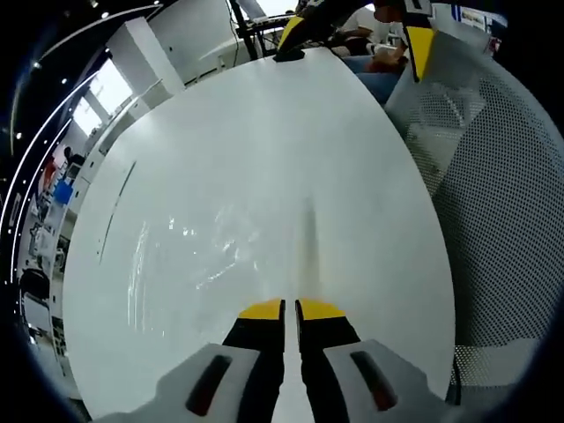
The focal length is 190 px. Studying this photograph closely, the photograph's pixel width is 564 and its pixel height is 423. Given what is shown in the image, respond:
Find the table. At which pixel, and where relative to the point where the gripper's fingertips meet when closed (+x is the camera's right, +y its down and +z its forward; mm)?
(264, 132), offset (-33, -174, 143)

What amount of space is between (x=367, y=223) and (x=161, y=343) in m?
0.279

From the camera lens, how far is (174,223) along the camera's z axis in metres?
0.229

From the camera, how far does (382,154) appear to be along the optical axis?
198 mm

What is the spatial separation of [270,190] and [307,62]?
0.450 meters

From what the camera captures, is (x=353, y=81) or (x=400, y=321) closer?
(x=400, y=321)

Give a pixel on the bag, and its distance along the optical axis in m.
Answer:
[198,256], 0.195 m

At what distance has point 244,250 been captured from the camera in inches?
7.28

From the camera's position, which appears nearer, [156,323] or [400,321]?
[400,321]

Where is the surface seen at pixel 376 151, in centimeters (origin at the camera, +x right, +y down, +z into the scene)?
(10.9, -7.6, 20.3)

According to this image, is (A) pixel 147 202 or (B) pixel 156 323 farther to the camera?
(A) pixel 147 202

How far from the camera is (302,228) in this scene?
181 millimetres

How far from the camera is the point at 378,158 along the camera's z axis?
19.7 cm

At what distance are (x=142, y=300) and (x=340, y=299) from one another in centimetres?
25.9

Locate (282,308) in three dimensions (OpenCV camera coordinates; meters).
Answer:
(-0.003, 0.053, 0.094)

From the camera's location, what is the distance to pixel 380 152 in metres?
0.201

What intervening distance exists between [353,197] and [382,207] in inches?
1.25

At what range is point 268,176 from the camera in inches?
8.75

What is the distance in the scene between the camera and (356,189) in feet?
0.610
